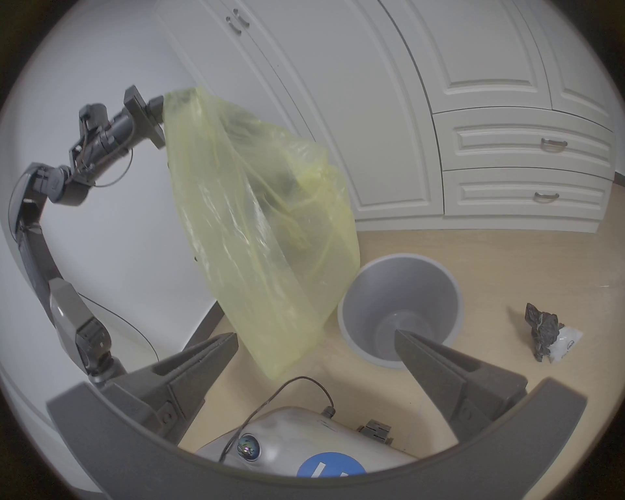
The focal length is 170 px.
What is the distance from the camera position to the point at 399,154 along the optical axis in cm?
46.3

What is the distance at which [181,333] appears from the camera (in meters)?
0.69

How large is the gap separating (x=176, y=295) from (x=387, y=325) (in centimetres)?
94.2

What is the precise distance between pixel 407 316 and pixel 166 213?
3.547 feet

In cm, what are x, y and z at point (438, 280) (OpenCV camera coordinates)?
(25.1, 5.8, 28.3)

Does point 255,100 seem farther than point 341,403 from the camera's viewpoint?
Yes

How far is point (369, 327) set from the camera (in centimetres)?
43.6

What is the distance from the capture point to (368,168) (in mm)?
556

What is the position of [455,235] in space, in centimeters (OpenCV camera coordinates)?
(56.5, -6.2, 53.8)

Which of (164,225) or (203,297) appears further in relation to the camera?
(203,297)

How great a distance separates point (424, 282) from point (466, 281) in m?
0.25

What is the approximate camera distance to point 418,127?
1.207ft

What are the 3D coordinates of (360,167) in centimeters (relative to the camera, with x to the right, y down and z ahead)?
(17.5, -30.7, 56.9)

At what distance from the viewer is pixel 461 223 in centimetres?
51.5

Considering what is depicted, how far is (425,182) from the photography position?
486mm

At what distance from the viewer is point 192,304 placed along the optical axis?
0.75 meters

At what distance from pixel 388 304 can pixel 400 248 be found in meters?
0.30

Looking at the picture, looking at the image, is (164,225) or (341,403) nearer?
(341,403)

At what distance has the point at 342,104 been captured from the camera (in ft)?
1.37

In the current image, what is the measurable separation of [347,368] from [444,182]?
66.2cm

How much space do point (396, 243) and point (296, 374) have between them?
63.0 centimetres

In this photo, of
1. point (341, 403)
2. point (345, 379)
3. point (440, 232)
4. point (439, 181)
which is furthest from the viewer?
point (440, 232)

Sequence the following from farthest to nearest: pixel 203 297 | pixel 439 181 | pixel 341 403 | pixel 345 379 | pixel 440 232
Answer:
1. pixel 203 297
2. pixel 440 232
3. pixel 439 181
4. pixel 345 379
5. pixel 341 403
